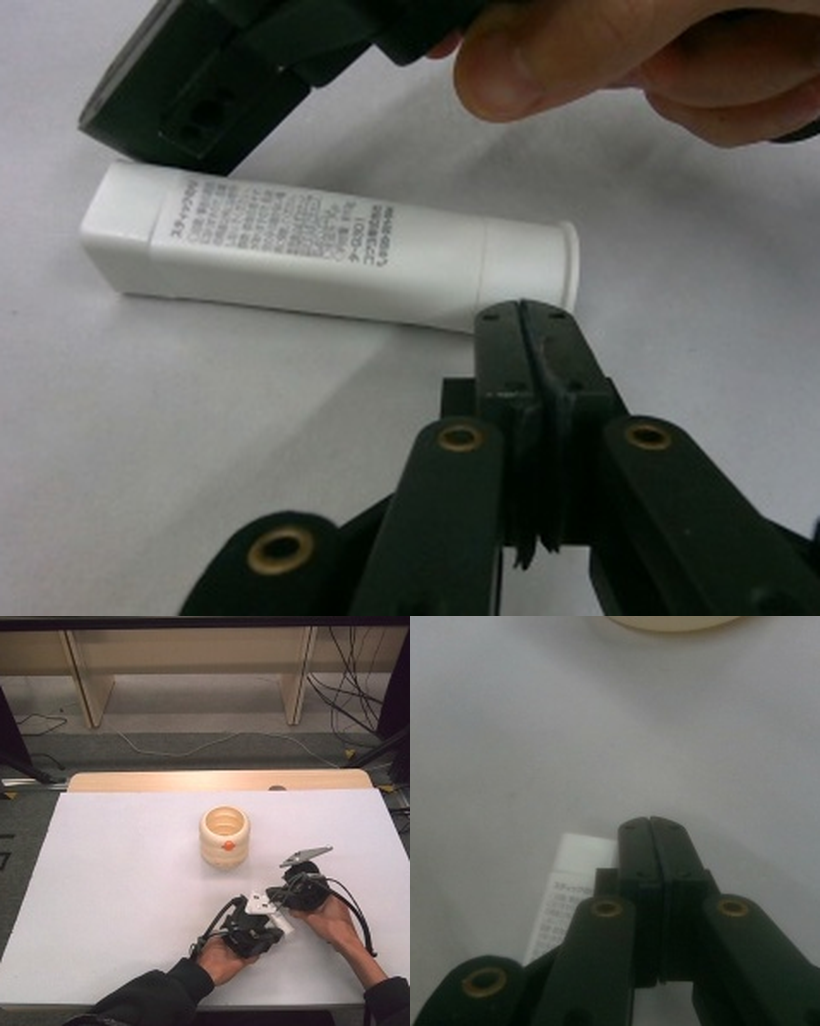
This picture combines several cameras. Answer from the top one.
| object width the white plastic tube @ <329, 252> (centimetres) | 2.5 |
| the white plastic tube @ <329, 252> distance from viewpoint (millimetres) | 108 |
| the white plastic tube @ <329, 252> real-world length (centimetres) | 9.3 |
